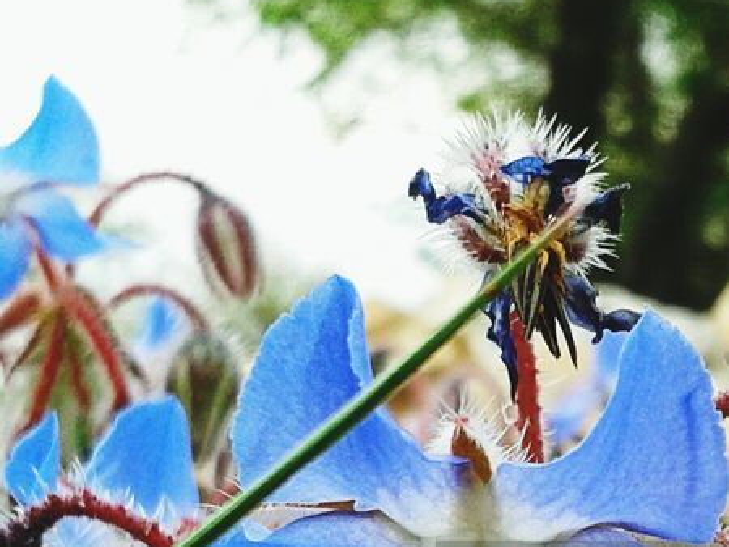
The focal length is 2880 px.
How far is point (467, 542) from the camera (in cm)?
12.9
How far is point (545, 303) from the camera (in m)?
0.131
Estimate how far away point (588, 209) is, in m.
0.132
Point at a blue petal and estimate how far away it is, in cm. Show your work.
Position in the image: (311, 395)
Opposite edges: (272, 326), (407, 528)
Size in pixels = √((407 - 272)² + (528 - 326)²) = 243 px
Physical size ≈ 1.1 cm
Distance from the camera = focal length × physical size / size in pixels = 2880 × 1.1 / 243 = 13.0 cm
